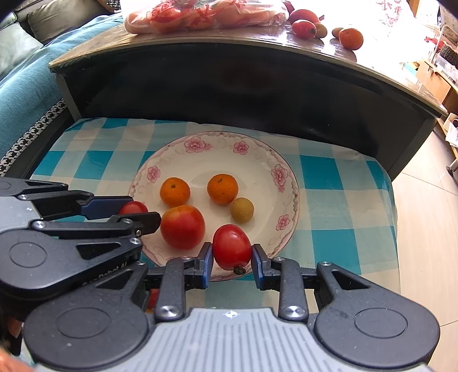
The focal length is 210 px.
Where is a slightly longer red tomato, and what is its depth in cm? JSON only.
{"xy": [231, 243], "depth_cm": 13.3}
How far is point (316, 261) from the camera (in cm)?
20.5
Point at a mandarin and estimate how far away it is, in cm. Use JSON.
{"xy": [221, 187], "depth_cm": 22.0}
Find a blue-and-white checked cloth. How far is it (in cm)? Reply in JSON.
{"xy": [347, 219], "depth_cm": 22.8}
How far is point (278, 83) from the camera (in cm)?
23.2
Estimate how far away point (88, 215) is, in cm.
13.9
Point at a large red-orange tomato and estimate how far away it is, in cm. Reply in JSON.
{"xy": [182, 224], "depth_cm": 18.4}
